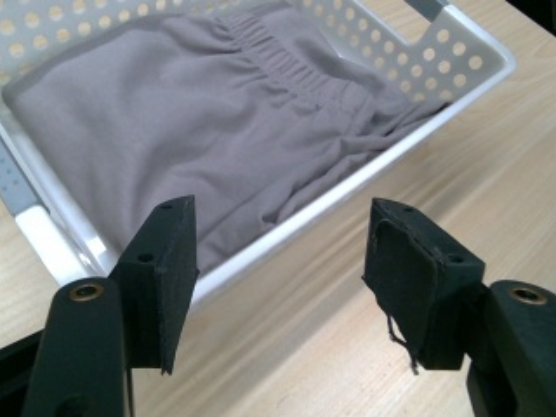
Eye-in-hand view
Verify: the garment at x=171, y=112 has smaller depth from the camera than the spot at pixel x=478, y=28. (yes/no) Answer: Yes
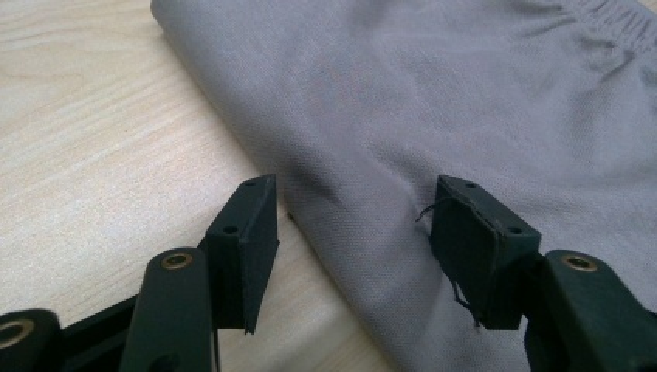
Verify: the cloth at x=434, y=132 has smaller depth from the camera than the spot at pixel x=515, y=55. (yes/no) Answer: Yes
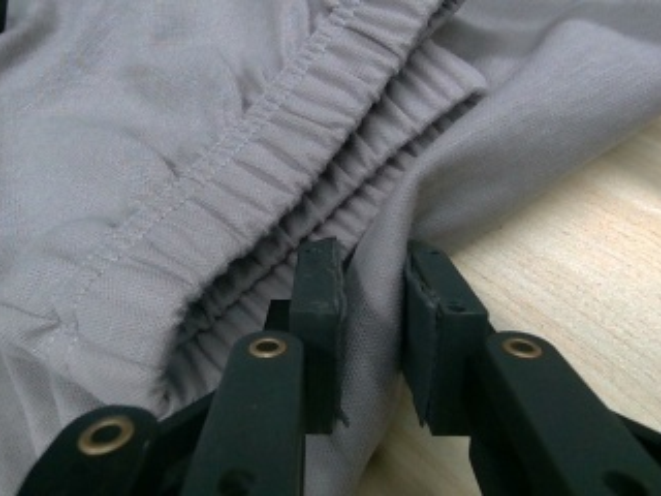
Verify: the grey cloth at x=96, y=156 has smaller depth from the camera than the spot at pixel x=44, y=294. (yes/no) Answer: No
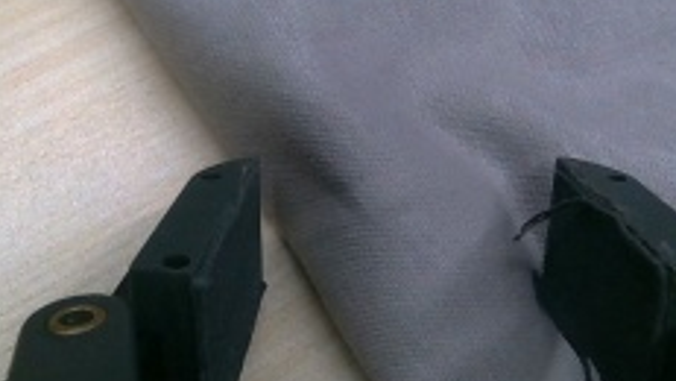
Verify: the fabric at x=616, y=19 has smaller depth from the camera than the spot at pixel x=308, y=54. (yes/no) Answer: No
